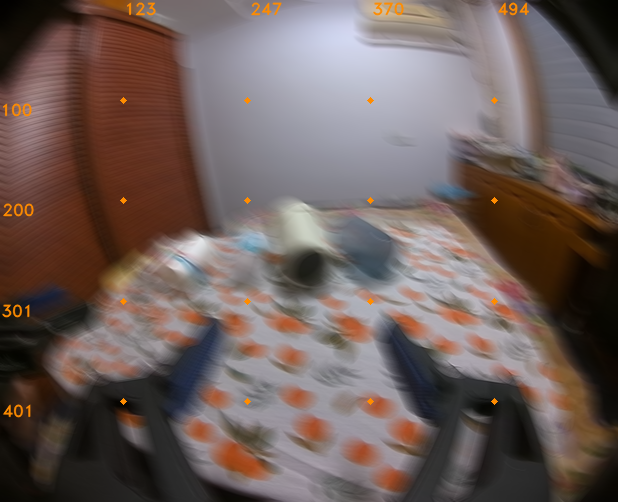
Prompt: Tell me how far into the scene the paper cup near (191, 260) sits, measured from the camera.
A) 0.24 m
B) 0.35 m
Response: B

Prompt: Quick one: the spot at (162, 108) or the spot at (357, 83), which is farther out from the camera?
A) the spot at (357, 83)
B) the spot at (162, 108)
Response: A

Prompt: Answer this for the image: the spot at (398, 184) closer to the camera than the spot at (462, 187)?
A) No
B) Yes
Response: A

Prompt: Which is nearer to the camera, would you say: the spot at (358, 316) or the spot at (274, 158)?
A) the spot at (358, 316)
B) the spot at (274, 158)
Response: A

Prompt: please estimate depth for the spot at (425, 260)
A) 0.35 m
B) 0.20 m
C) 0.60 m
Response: A

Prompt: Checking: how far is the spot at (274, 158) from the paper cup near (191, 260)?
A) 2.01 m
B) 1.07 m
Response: A

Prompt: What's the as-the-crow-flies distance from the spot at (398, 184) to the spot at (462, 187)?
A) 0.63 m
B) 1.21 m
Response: A

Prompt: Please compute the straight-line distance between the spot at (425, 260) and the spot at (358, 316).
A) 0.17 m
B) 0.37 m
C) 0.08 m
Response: A

